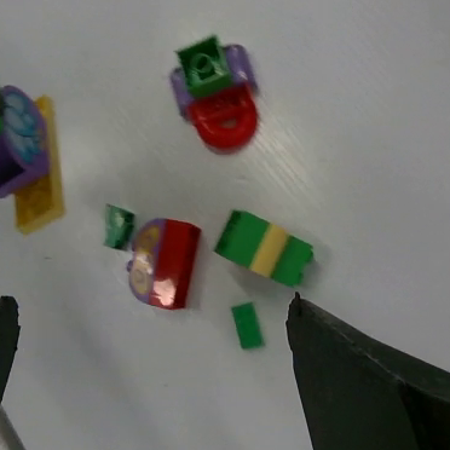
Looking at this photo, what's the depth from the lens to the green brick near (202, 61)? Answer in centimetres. 33.9 cm
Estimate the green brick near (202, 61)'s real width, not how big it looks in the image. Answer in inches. 1.2 in
